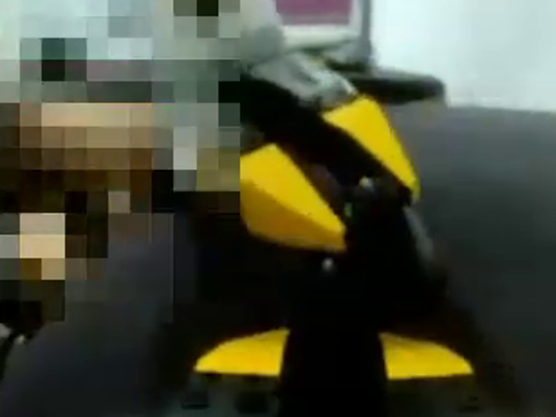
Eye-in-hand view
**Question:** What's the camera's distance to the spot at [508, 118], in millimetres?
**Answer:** 534 mm or so.

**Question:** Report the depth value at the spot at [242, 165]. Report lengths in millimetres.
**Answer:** Its depth is about 137 mm.

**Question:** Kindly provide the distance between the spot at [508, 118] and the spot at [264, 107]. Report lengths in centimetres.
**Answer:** Approximately 52.7 cm.

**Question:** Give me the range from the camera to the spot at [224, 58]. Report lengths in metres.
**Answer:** It's roughly 0.193 m from the lens.

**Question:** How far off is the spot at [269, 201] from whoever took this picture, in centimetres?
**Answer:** Maybe 12.6 cm.

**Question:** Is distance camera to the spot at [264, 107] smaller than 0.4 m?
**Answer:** Yes

